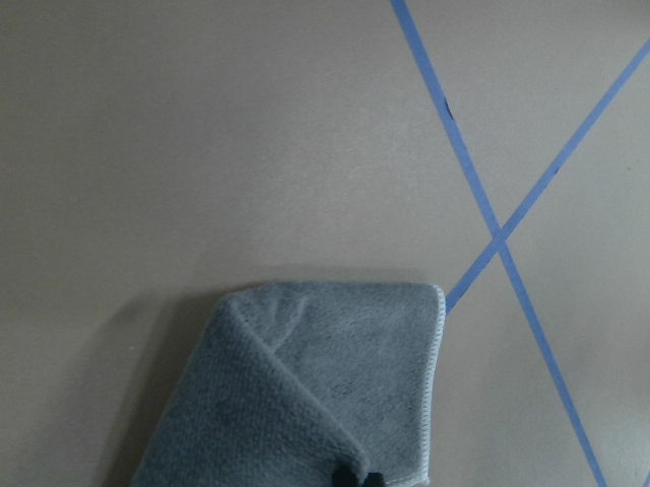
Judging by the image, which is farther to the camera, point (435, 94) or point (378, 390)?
point (435, 94)

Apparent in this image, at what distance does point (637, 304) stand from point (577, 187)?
0.165 meters

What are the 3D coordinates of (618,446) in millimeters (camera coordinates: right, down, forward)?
(284, 195, 453)

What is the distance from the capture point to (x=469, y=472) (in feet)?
1.053

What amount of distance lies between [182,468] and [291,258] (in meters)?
0.100

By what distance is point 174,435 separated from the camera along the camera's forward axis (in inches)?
7.23

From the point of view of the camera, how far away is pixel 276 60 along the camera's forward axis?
8.43 inches

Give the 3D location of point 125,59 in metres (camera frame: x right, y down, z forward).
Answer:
(-0.076, -0.071, 0.178)

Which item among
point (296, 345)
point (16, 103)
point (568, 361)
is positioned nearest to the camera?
point (16, 103)

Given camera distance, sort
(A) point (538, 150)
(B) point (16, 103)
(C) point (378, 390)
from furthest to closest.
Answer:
(A) point (538, 150) > (C) point (378, 390) > (B) point (16, 103)

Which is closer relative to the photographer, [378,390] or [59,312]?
[59,312]

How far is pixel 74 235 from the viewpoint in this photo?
0.569 feet

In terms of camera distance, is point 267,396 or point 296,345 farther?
point 296,345

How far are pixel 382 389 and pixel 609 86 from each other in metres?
0.322

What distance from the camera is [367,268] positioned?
254 millimetres

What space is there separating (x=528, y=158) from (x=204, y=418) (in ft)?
0.894

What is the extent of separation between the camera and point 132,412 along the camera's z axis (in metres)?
0.190

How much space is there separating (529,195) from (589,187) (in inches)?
3.31

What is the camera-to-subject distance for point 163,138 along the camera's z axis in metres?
0.188

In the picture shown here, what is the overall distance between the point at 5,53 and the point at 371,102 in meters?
0.160

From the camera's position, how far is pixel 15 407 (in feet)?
0.547

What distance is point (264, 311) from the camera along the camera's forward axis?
0.688 feet

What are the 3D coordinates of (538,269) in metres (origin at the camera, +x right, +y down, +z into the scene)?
(0.158, 0.018, 0.349)
